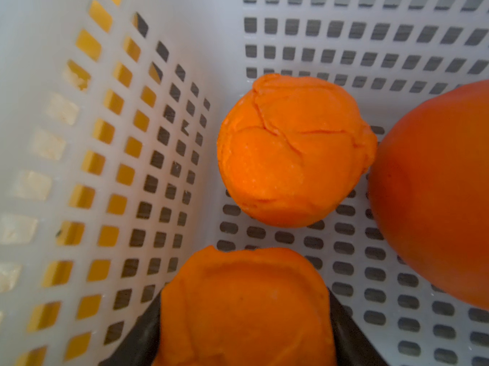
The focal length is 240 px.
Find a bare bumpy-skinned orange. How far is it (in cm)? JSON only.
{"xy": [297, 143], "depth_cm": 8.6}
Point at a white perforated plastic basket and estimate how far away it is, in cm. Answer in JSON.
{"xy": [71, 197], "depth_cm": 7.8}
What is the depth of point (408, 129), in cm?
9.3
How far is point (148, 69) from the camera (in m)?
0.100
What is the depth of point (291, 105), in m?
0.092
